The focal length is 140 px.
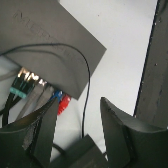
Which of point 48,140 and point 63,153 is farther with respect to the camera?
point 63,153

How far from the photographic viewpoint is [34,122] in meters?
0.082

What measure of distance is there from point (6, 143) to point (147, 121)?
336mm

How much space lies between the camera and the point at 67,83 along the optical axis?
0.203 meters

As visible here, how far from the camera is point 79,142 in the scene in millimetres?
236

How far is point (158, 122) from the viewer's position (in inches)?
13.42

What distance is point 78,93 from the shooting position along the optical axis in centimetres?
21.4

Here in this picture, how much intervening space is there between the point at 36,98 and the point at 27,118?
0.350ft

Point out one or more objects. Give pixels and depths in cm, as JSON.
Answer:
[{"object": "small black box", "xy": [81, 154], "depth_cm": 21.3}]

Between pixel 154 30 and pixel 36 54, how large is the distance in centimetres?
27.1

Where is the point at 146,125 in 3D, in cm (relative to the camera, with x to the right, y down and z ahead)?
(3.5, 2.3, 7.6)

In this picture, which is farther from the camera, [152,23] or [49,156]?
[152,23]

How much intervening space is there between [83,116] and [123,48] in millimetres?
156

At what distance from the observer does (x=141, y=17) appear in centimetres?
29.1

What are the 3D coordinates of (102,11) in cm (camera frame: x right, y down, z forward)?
(3.4, -13.3, 24.9)

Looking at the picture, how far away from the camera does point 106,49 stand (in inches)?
9.09

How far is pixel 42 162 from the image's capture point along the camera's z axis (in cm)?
9.3

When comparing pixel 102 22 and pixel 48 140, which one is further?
pixel 102 22
